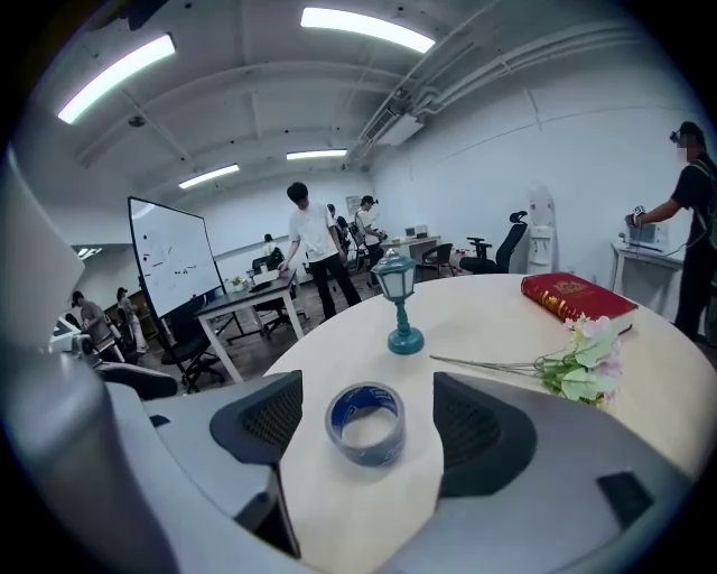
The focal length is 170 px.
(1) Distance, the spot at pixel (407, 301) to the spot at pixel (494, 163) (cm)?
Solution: approximately 284cm
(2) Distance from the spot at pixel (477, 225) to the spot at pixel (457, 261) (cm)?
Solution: approximately 71cm
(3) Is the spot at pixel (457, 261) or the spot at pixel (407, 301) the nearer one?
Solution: the spot at pixel (407, 301)
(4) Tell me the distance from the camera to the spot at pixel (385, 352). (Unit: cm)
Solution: approximately 33cm
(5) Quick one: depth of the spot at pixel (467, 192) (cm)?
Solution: approximately 232cm
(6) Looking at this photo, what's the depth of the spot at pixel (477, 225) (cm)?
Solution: approximately 236cm
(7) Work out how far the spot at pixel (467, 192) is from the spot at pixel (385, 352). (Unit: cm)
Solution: approximately 316cm
